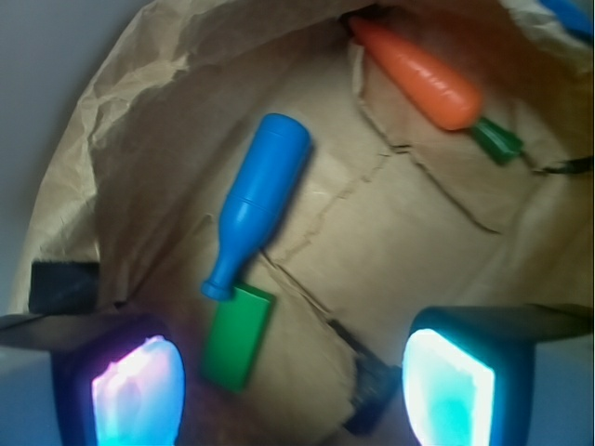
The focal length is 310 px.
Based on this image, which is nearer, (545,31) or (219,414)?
(545,31)

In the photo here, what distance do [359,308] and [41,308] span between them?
0.162m

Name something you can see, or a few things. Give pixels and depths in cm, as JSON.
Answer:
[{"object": "green block", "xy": [236, 335], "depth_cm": 18.5}, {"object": "bag", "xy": [409, 232], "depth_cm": 18.9}, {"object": "orange carrot", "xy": [418, 74], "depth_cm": 17.5}, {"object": "blue bottle-shaped toy", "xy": [258, 194], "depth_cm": 17.3}]

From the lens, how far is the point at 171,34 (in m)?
0.130

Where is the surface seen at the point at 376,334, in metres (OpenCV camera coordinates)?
(0.058, 0.067, 0.188)

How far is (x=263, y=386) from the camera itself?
193 millimetres

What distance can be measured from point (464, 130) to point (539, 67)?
0.055 meters

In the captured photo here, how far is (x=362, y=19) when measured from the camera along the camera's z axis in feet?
0.600

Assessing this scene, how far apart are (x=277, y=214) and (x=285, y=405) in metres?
0.122

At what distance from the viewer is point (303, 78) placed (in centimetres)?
20.0

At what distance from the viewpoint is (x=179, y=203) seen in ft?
0.664

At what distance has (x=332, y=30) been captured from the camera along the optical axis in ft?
0.638

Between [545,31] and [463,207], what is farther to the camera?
[463,207]

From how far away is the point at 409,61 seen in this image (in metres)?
0.176

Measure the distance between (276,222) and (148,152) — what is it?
0.284ft

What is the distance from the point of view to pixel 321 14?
15.0cm

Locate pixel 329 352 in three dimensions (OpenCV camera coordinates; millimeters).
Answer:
(29, 78, 190)
